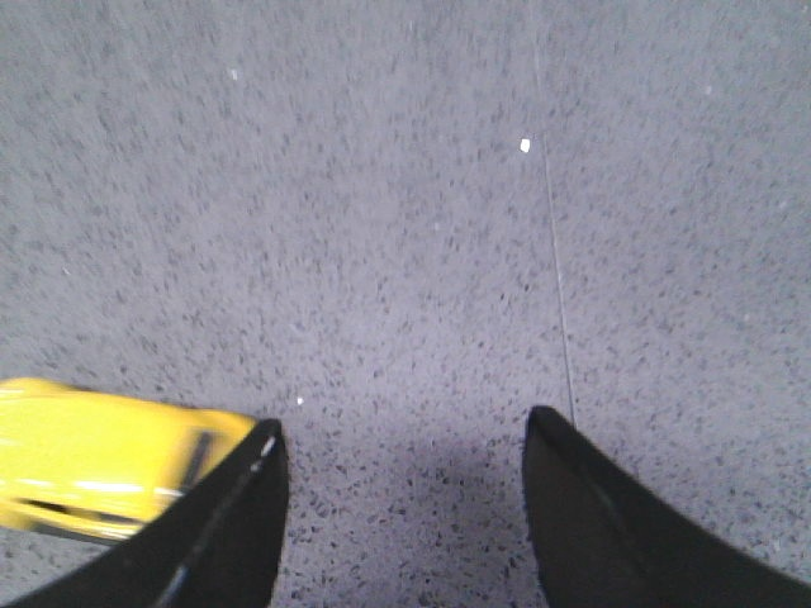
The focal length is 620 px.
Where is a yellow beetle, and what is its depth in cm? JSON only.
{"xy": [94, 462], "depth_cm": 20.1}
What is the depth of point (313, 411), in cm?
23.6
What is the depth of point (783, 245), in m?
0.28
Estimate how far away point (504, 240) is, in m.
0.28
